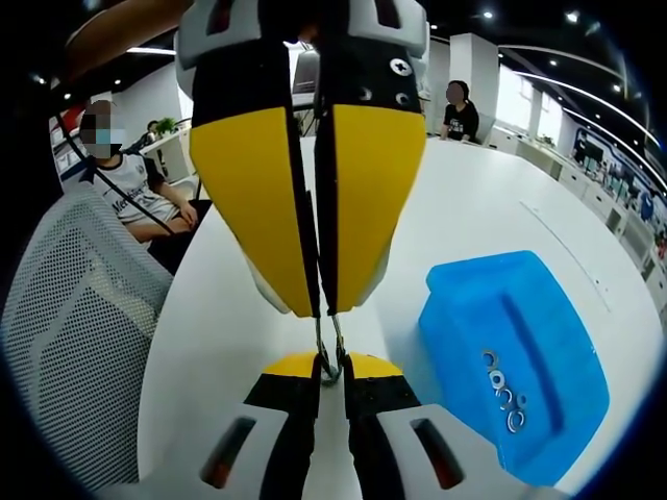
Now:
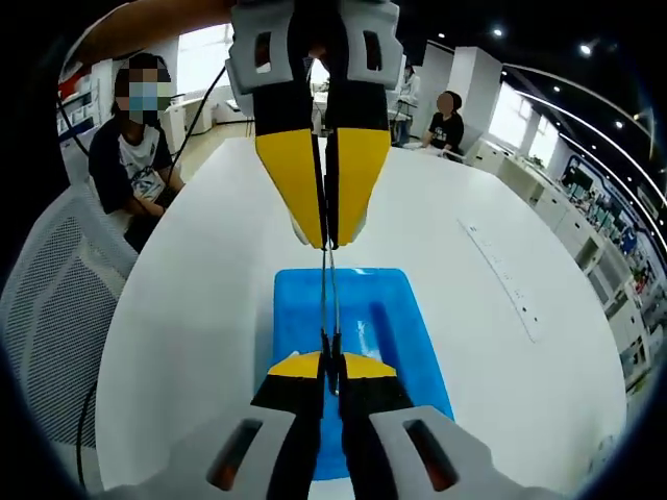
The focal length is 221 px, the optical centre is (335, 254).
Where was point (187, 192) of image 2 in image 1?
hidden
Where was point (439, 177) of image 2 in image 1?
[484, 163]
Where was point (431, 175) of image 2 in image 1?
[477, 162]
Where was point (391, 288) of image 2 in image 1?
[520, 274]
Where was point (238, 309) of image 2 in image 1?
[353, 335]
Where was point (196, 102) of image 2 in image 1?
hidden
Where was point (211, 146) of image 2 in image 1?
hidden
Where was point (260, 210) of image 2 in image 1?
hidden
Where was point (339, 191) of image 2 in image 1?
moved
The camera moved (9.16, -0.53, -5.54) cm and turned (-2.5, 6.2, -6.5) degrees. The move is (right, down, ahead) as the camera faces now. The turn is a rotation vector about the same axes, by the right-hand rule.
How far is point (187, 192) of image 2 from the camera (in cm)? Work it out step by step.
In image 1: hidden, so can't triangulate
Depth by eye ≈ 35.3 cm
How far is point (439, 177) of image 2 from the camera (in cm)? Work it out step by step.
In image 1: (484, 163)
Lens distortion: too large to triangulate
Depth by eye ≈ 57.3 cm
